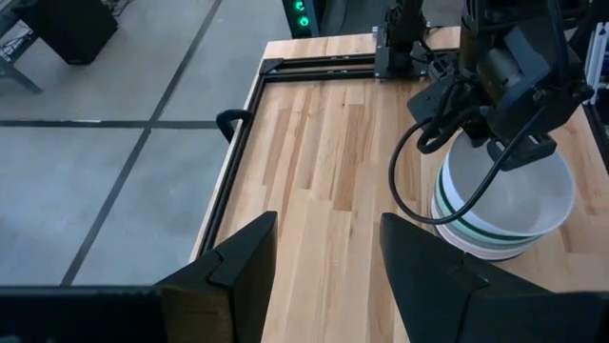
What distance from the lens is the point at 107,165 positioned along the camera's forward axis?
6.934 feet

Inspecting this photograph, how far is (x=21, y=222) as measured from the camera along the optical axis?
1986mm

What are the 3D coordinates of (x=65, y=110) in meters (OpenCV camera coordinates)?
(-2.046, -0.542, 2.579)

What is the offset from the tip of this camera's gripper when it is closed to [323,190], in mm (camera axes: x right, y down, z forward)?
(25, 15, 547)

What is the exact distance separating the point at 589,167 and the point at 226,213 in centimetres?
71.3

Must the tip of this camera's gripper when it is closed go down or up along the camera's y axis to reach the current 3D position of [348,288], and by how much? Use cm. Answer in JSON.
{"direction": "down", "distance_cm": 18.2}

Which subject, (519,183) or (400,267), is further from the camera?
(519,183)

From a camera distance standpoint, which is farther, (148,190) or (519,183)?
(148,190)

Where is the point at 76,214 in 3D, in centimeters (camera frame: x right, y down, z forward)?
(-145.1, 25.6, 192.2)

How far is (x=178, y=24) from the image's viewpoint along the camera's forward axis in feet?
9.770

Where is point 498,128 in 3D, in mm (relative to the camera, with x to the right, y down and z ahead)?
(174, -42, 277)

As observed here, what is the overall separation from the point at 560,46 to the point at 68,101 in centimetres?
335.0

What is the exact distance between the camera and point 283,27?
2.574m

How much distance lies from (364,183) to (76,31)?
3323mm

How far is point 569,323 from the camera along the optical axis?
4.1 centimetres

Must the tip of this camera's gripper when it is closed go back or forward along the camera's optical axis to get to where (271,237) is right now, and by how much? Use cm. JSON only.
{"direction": "back", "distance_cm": 1.9}

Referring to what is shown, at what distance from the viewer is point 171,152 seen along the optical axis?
6.696 feet

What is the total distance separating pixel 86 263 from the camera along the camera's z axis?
171.1cm

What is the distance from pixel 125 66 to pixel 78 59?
0.563 meters

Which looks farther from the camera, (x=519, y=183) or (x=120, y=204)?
(x=120, y=204)

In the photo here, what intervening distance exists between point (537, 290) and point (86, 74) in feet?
11.719

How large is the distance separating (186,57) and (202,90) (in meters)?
0.530

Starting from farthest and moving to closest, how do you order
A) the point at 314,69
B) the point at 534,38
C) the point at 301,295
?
the point at 314,69
the point at 301,295
the point at 534,38

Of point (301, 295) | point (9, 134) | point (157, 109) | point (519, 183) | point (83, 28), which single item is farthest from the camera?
point (83, 28)

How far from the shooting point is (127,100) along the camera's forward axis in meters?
2.473

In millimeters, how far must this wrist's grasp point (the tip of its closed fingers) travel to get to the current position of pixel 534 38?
238

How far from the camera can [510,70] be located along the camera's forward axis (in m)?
0.247
